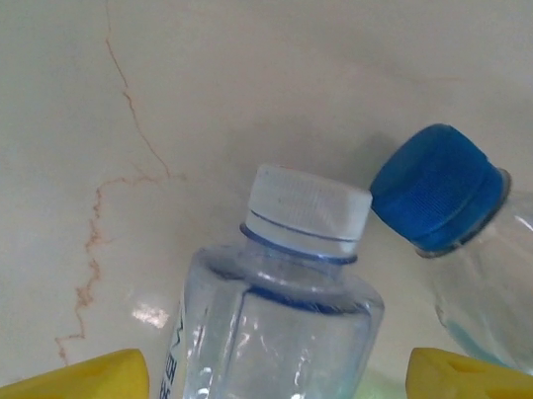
Which direction along each gripper axis, and how far, to get the fingertips on the blue-capped bottle at 471,239? Roughly is fine. Reply in plain English. Answer: Travel 5 centimetres to the right, 3 centimetres up and 1 centimetre forward.
Which direction along each gripper axis, and how far, to get the fingertips on the blue cap at 438,188? Roughly is fine. Reply in plain English. Answer: Travel 4 centimetres to the right, 4 centimetres up and 2 centimetres forward.
Which direction along each gripper axis, and how far, to get the fingertips on the white bottle cap at 308,214? Roughly is fine. Reply in plain English. Answer: Travel 1 centimetre to the right, 3 centimetres up and 1 centimetre forward.
